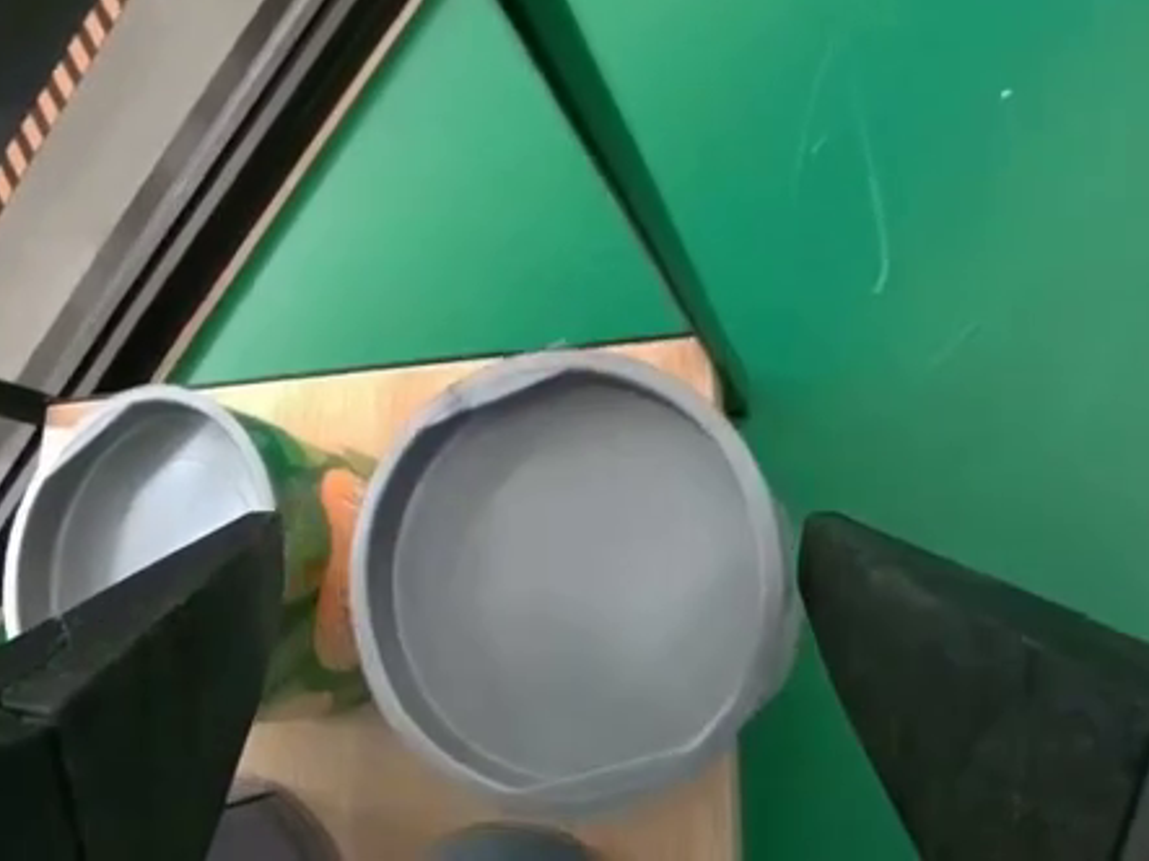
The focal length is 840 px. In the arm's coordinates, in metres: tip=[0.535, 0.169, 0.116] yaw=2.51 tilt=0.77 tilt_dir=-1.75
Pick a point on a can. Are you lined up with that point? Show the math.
Can: pixel (569, 571)
Going straight down, the gripper lands at: (560, 554)
Offset right in the image ≈ 0.001 m
Offset up in the image ≈ -0.003 m
Image right, in the arm's axes = (cos(yaw), sin(yaw)) = (cos(2.51), sin(2.51)) = (-0.807, 0.590)
Image up, in the arm's axes = (-sin(yaw), cos(yaw)) = (-0.590, -0.807)
Move = offset right · image right + offset up · image up = 0.001 · (-0.807, 0.590) + (-0.003) · (-0.590, -0.807) = (0.001, 0.003) m
New position = tip + move = (0.535, 0.169) + (0.001, 0.003) = (0.536, 0.172) m
Length of the move = √(0.001² + 0.003²) = 0.003 m
Lined up (within 0.02 m)? 0.003 < 0.02, so yes
